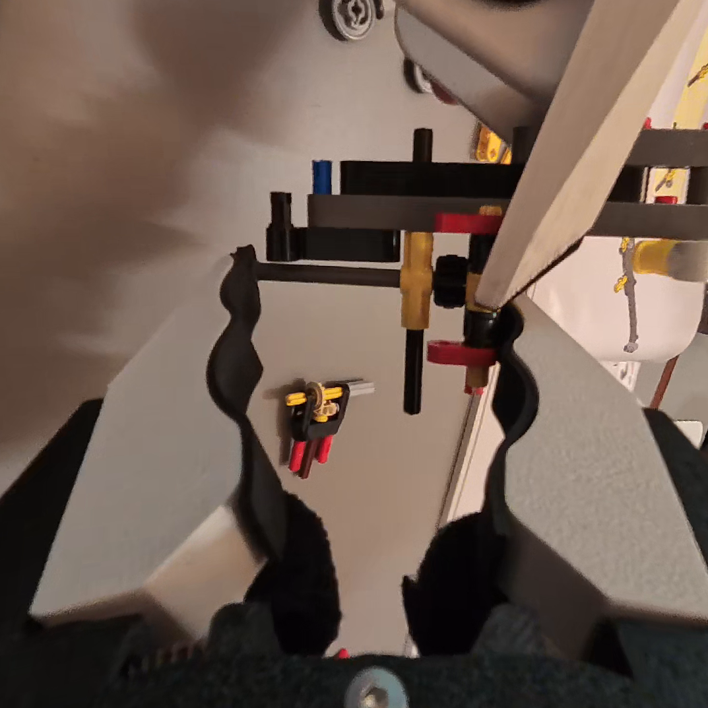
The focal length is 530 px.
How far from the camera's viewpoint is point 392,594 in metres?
0.322

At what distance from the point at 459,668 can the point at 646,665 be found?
0.068 feet

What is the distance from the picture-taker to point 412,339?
0.429ft

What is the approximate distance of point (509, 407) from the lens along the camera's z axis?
0.349 feet

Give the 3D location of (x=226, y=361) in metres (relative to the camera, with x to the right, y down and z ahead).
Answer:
(-0.023, 0.001, 0.102)

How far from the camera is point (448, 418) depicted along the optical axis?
0.300 metres

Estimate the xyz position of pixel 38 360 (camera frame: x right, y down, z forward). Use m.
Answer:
(-0.097, 0.001, 0.173)

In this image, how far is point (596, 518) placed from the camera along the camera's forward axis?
0.229 ft

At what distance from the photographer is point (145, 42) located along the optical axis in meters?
0.160

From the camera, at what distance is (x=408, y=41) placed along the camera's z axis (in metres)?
0.129

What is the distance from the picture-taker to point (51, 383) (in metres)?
0.178

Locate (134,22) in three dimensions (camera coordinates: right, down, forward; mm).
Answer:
(-63, -98, 157)

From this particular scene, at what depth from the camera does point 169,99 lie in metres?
0.169
